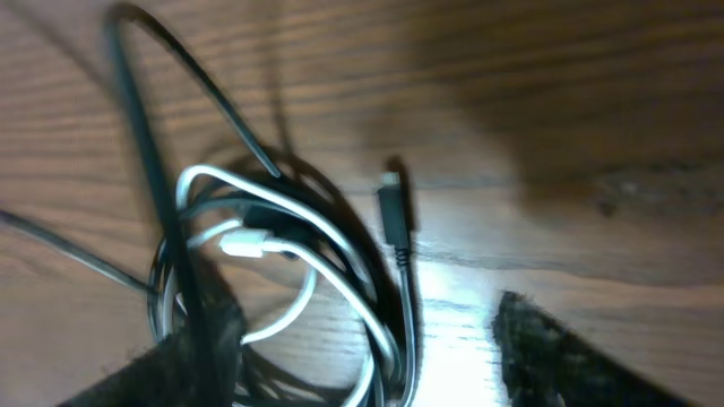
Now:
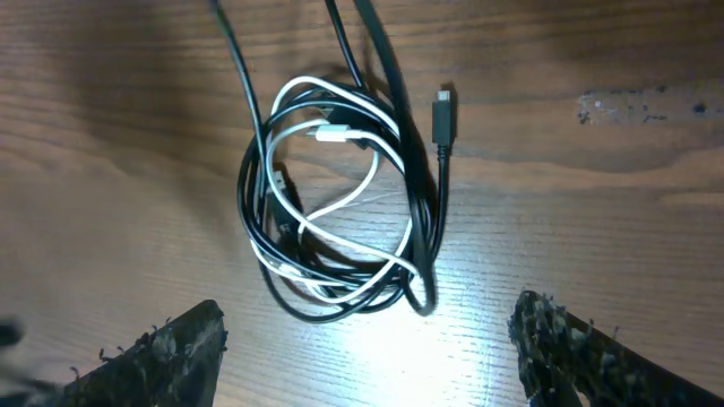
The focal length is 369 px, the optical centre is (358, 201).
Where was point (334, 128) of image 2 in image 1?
[247, 237]
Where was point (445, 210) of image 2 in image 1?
[418, 331]
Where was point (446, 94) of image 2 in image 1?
[393, 176]
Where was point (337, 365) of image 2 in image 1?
out of view
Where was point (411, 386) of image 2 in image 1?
out of view
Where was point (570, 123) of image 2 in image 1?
[588, 216]
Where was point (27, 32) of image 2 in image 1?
out of view
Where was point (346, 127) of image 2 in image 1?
[265, 234]
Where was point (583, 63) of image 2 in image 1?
[600, 126]
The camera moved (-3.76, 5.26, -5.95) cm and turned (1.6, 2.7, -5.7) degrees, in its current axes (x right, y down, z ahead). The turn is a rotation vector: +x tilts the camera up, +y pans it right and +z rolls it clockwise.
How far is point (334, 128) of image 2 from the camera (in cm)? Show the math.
In image 1: (247, 237)
Lens distortion: small
With the camera's turn undone = (247, 237) rotated by (-1.6, -2.7, 5.7) degrees = (224, 236)
Parallax in x = 224 - 334 = -110 px
Pixels from centre = 224 - 358 = -134 px
Depth = (focal length * move right - pixels from centre * move ahead) / parallax = (369 * (-3.76) - (-134) * (-5.95)) / (-110) = (-1387.44 - 797.3) / (-110) = -2184.74 / (-110) = 19.9 cm
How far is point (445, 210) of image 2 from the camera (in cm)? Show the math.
In image 1: (418, 331)
Lens distortion: small
With the camera's turn undone = (418, 331) rotated by (-1.6, -2.7, 5.7) degrees = (387, 346)
Parallax in y = 346 - 210 = 136 px
Pixels from centre = 346 - 201 = 145 px
Depth = (focal length * move down - pixels from centre * move ahead) / parallax = (369 * 5.26 - 145 * (-5.95)) / 136 = (1940.94 - (-862.75)) / 136 = 2803.69 / 136 = 20.6 cm
